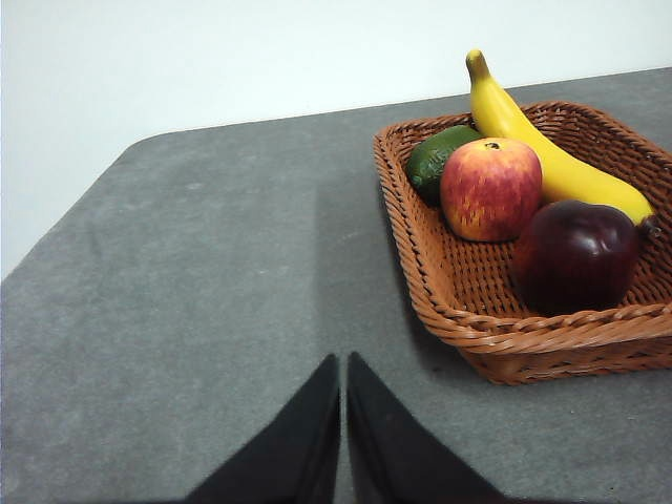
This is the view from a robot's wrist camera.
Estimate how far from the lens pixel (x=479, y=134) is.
15.8 inches
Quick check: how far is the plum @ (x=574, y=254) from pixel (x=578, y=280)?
0.5 inches
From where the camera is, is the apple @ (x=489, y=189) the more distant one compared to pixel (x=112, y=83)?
nope
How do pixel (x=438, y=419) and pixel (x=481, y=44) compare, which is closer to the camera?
pixel (x=438, y=419)
